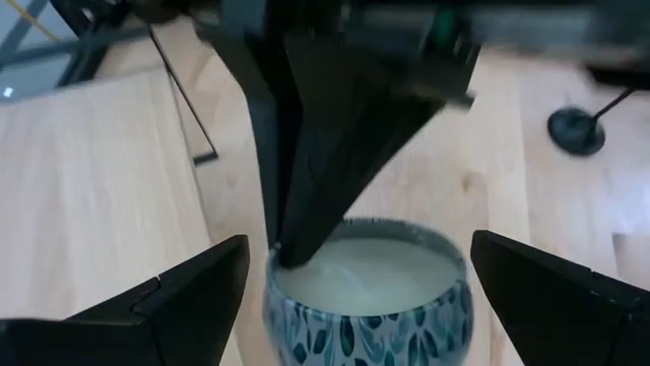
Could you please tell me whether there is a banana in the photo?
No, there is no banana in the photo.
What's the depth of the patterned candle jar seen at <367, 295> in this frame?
3.7 inches
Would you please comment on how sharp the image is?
The image is rather soft and blurry, especially in the background.
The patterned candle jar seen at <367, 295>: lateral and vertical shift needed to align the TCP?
right by 0.1 inches, then down by 0.3 inches
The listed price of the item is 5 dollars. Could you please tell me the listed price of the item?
5 dollars
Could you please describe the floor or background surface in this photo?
It is a light, wood-toned surface.
